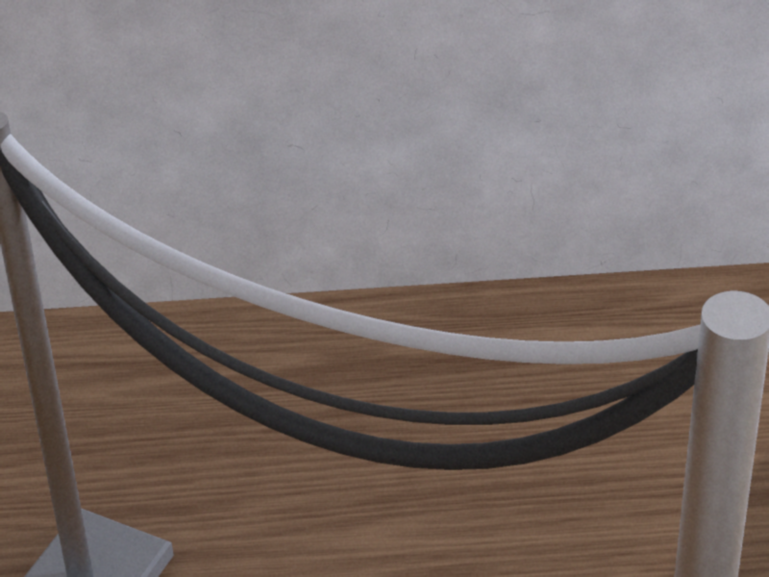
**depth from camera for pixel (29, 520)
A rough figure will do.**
1.2 metres

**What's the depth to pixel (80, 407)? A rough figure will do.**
1.3 metres

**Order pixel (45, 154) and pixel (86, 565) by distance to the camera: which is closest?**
pixel (86, 565)

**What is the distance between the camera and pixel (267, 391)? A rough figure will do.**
1.3 metres

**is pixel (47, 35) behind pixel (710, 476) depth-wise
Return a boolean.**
true

